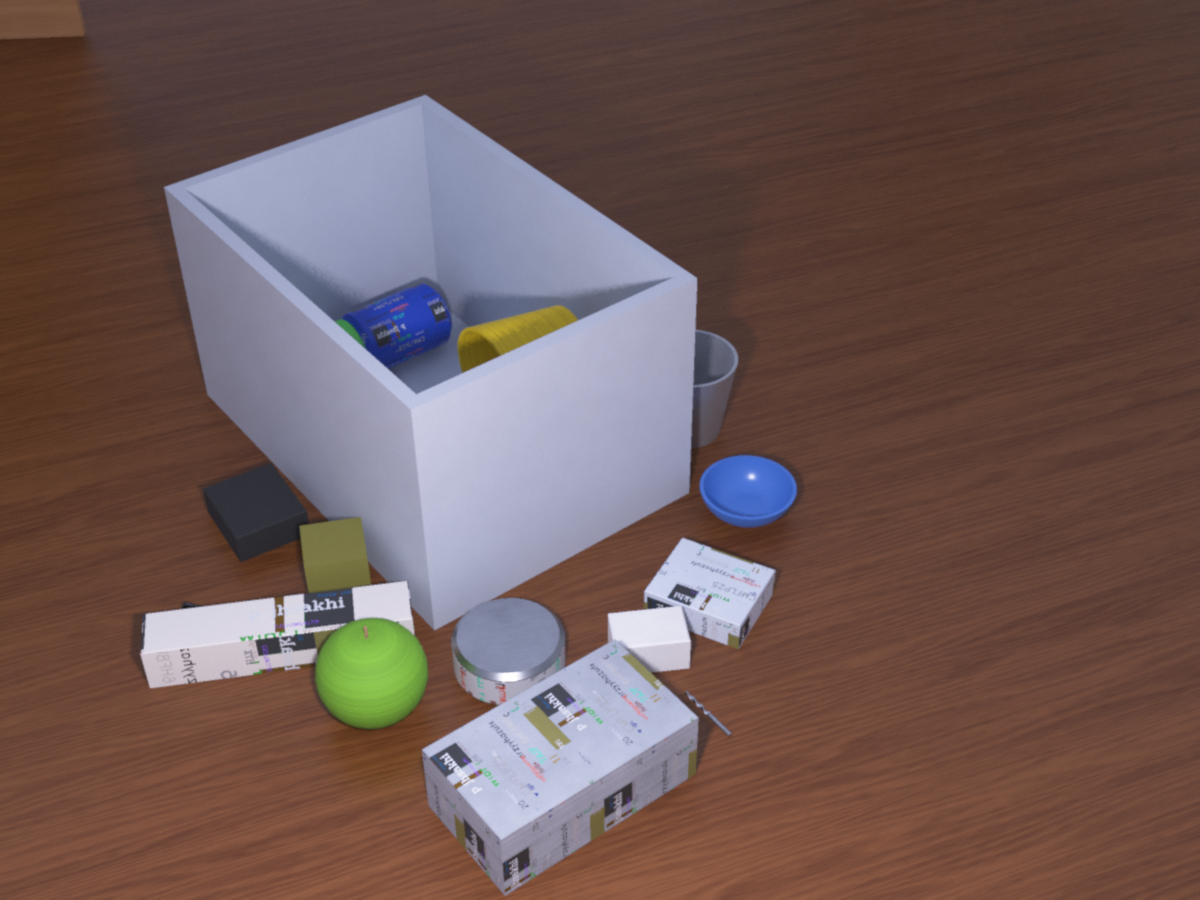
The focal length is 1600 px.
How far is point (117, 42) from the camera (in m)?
2.038
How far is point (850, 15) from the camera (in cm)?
208.3
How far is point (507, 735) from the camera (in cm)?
108.8
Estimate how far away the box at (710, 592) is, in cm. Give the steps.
True size ≈ 8.6 cm
Endpoints: (658, 573), (761, 611)
Apparent size = √((761 − 658)² + (611 − 573)²) = 110 px
Distance from the camera = focal length × true size / apparent size = 1600 × 8.6 / 110 = 125.1 cm
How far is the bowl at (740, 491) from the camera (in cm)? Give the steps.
True size ≈ 7.9 cm
Endpoints: (701, 491), (796, 491)
Apparent size = 796 − 701 = 95 px
Distance from the camera = focal length × true size / apparent size = 1600 × 7.9 / 95 = 133.1 cm
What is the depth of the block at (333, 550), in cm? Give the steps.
True size ≈ 5.6 cm
Endpoints: (329, 521), (339, 589)
Apparent size = √((339 − 329)² + (589 − 521)²) = 69 px
Distance from the camera = focal length × true size / apparent size = 1600 × 5.6 / 69 = 129.9 cm
